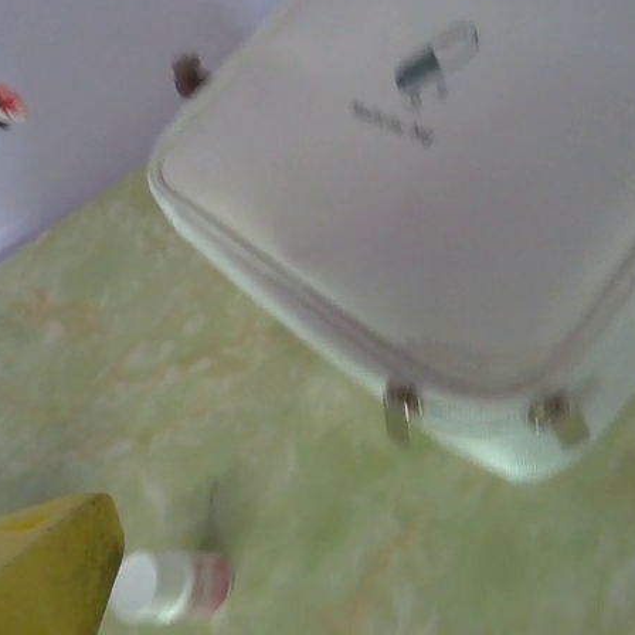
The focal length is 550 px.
How much do the fingers need to go left or right to get in line with the box at [520, 196] (cm)?

Right by 4.6 cm.

Along the gripper's pointing direction, how far is the fingertip plane from the box at [520, 196] (cm)?

About 11.7 cm.

Is it an upward or downward move in the gripper's image to point at the box at [520, 196]?

Up.

